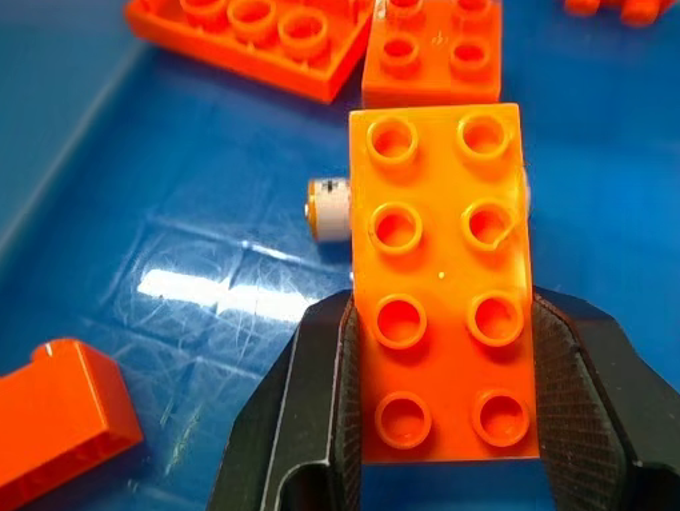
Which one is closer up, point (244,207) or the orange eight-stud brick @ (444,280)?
The nearer one is the orange eight-stud brick @ (444,280).
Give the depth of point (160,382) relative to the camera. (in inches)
4.4 inches or so.
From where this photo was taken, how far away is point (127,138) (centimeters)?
I'd say 14.1 centimeters.
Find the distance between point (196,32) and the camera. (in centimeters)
Around 14.0 centimeters.
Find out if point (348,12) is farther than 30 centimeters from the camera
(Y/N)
N.
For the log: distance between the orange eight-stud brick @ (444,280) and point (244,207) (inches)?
Around 2.3 inches.
